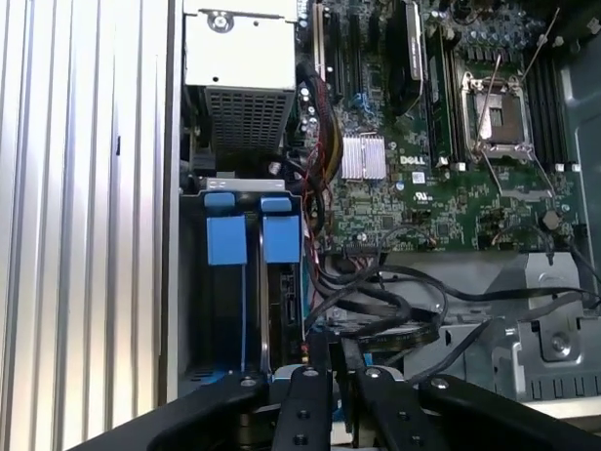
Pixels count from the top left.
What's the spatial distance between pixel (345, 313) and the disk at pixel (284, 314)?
15.2 centimeters.
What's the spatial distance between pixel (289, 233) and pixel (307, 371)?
11.2 centimeters.
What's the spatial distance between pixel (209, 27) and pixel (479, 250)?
31.8 centimeters.
